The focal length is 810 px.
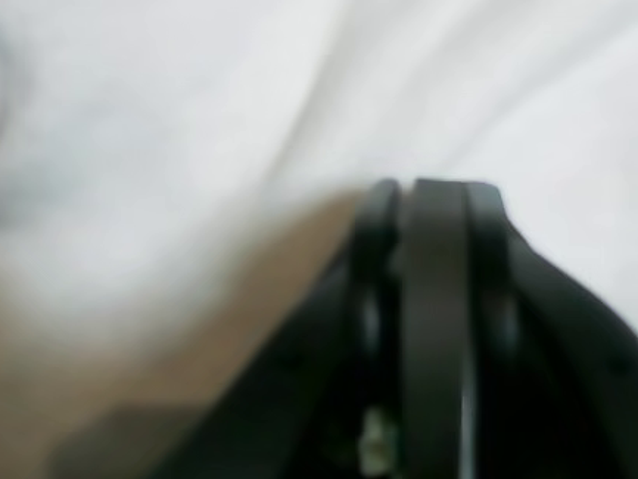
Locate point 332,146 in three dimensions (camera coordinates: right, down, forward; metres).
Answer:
(0.003, -0.014, 0.123)

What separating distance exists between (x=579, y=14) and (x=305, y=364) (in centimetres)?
8.1

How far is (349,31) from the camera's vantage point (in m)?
0.130

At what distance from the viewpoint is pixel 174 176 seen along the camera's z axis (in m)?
0.122

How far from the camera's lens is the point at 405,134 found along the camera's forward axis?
0.127m

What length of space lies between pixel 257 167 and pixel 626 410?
2.70 inches

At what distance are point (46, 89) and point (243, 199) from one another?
2.9 centimetres

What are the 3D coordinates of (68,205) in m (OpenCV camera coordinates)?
(-0.034, -0.004, 0.121)

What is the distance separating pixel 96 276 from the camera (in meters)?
0.121

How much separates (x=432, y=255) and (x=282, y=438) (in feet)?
0.096

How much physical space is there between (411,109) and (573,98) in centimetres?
2.8

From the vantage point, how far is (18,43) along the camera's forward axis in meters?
0.119

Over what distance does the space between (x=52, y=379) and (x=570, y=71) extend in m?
0.093

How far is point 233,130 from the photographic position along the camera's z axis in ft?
0.400

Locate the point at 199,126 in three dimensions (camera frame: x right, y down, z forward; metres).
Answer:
(-0.016, -0.016, 0.121)

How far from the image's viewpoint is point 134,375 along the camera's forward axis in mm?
121

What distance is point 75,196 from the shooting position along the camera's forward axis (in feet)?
0.395

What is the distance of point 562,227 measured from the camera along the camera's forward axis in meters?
0.133
